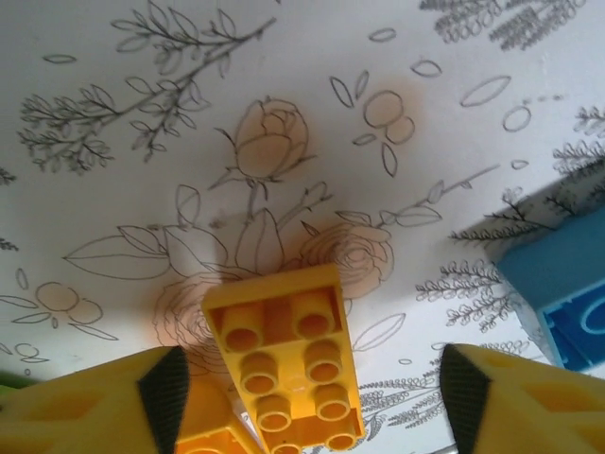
is the point at [144, 294] behind the point at [173, 25] depth-wise
A: No B: Yes
=> B
Which sits closer to the camera, the point at [565, 61] or the point at [12, 328], in this frame?
A: the point at [565, 61] B: the point at [12, 328]
=> A
How far is the point at [216, 51] from me, looking through this camera?
A: 3 inches B: 2 inches
=> A
What's the distance to the point at [572, 350] from the camera position?
A: 4 inches B: 8 inches
=> A
how far away is the point at [235, 88] from the camera in this shot
=> 3 inches
Can you measure the point at [144, 294] to the point at [565, 61]?
A: 5 inches B: 3 inches
=> A
